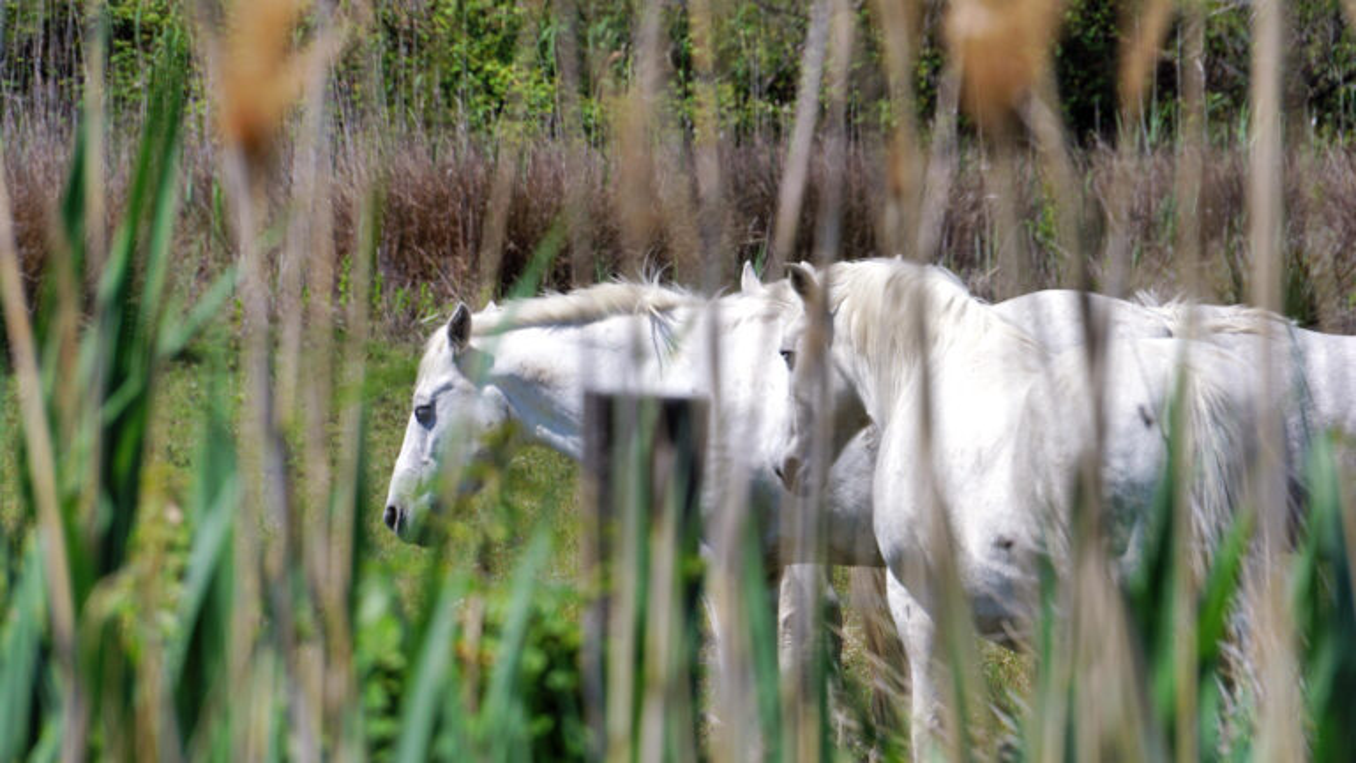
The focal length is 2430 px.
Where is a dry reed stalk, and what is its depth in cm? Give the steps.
Location: (1194, 287)
Edges: (1183, 758), (1194, 0)
Apparent span = √((1194 − 1183)² + (758 − 0)²) = 758 px
Physical span ≈ 89.5 cm
Distance from the camera = focal length × physical span ÷ apparent span = 2430 × 89.5 ÷ 758 = 286.9 cm
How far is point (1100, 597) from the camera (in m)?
2.881
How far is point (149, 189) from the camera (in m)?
3.168
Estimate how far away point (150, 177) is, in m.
3.166
